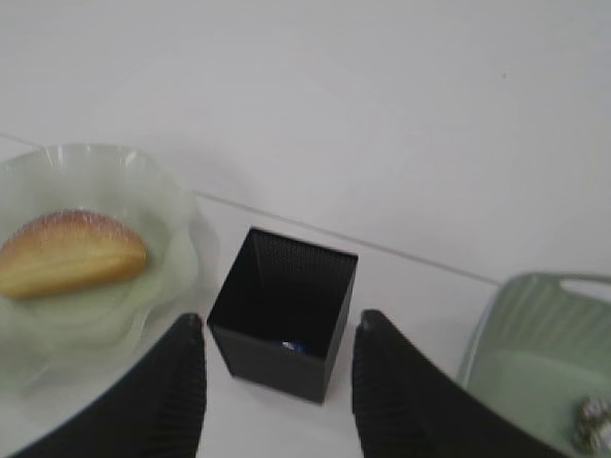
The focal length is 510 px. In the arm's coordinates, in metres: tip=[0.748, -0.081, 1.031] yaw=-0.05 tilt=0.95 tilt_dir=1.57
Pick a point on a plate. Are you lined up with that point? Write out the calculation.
Plate: pixel (157, 200)
Where the gripper would land, going straight down: (294, 448)
Offset right in the image ≈ -0.111 m
Offset up in the image ≈ 0.195 m
Image right, in the arm's axes = (cos(yaw), sin(yaw)) = (cos(-0.05), sin(-0.05)) = (0.999, -0.050)
Image up, in the arm's axes = (-sin(yaw), cos(yaw)) = (0.050, 0.999)
Move = offset right * image right + offset up * image up = -0.111 * (0.999, -0.050) + 0.195 * (0.050, 0.999) = (-0.101, 0.200) m
New position = tip + move = (0.748, -0.081) + (-0.101, 0.200) = (0.647, 0.119) m
Length of the move = sqrt((-0.101)^2 + 0.200^2) = 0.224 m
Lined up (within 0.02 m)? 0.224 >= 0.02, so no
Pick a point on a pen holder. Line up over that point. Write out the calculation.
Pen holder: pixel (282, 311)
Where the gripper would land, going straight down: (294, 448)
Offset right in the image ≈ -0.007 m
Offset up in the image ≈ 0.098 m
Image right, in the arm's axes = (cos(yaw), sin(yaw)) = (cos(-0.05), sin(-0.05)) = (0.999, -0.050)
Image up, in the arm's axes = (-sin(yaw), cos(yaw)) = (0.050, 0.999)
Move = offset right * image right + offset up * image up = -0.007 * (0.999, -0.050) + 0.098 * (0.050, 0.999) = (-0.002, 0.098) m
New position = tip + move = (0.748, -0.081) + (-0.002, 0.098) = (0.746, 0.017) m
Length of the move = sqrt((-0.002)^2 + 0.098^2) = 0.098 m
Lined up already (within 0.02 m)? 0.098 >= 0.02, so no
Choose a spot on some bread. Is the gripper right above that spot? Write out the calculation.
Bread: pixel (64, 251)
Where the gripper would land, going straight down: (294, 448)
Offset right in the image ≈ -0.165 m
Offset up in the image ≈ 0.131 m
Image right, in the arm's axes = (cos(yaw), sin(yaw)) = (cos(-0.05), sin(-0.05)) = (0.999, -0.050)
Image up, in the arm's axes = (-sin(yaw), cos(yaw)) = (0.050, 0.999)
Move = offset right * image right + offset up * image up = -0.165 * (0.999, -0.050) + 0.131 * (0.050, 0.999) = (-0.158, 0.139) m
New position = tip + move = (0.748, -0.081) + (-0.158, 0.139) = (0.590, 0.058) m
Length of the move = sqrt((-0.158)^2 + 0.139^2) = 0.210 m
Lined up (within 0.02 m)? 0.210 >= 0.02, so no
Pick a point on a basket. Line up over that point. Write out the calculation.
Basket: pixel (527, 333)
Where the gripper would land, going straight down: (294, 448)
Offset right in the image ≈ 0.168 m
Offset up in the image ≈ 0.071 m
Image right, in the arm's axes = (cos(yaw), sin(yaw)) = (cos(-0.05), sin(-0.05)) = (0.999, -0.050)
Image up, in the arm's axes = (-sin(yaw), cos(yaw)) = (0.050, 0.999)
Move = offset right * image right + offset up * image up = 0.168 * (0.999, -0.050) + 0.071 * (0.050, 0.999) = (0.171, 0.063) m
New position = tip + move = (0.748, -0.081) + (0.171, 0.063) = (0.919, -0.018) m
Length of the move = sqrt(0.171^2 + 0.063^2) = 0.182 m
Lined up already (within 0.02 m)? 0.182 >= 0.02, so no
